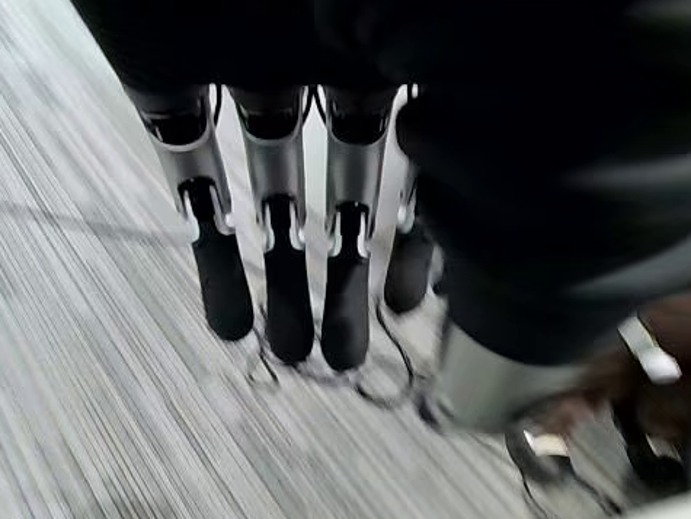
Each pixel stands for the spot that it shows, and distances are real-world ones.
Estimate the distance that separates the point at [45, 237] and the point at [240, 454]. A straight line from the point at [45, 237] to the point at [240, 454] would be 469mm long.
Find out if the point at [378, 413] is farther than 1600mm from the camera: no
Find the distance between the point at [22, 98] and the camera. The range from the camera to the point at [22, 98] is 863mm.
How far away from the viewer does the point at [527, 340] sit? The point at [527, 340] has a depth from the camera of 92mm.
